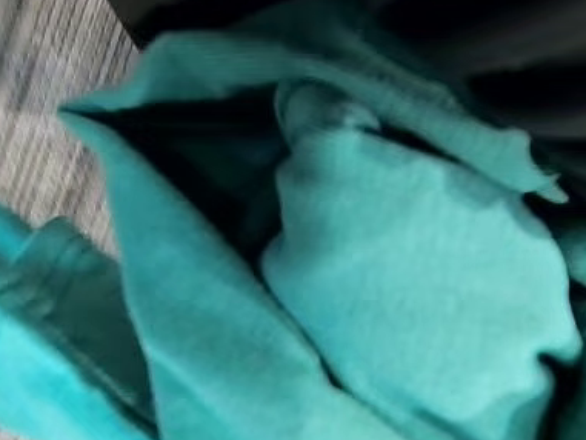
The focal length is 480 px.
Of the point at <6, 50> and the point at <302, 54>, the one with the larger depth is the point at <6, 50>.
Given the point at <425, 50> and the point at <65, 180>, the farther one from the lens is the point at <65, 180>.
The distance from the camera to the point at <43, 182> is 0.49 m.
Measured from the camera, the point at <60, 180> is 0.50 m away.
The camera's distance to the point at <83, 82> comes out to 0.49 m.
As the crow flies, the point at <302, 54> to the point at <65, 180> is 0.48 m.
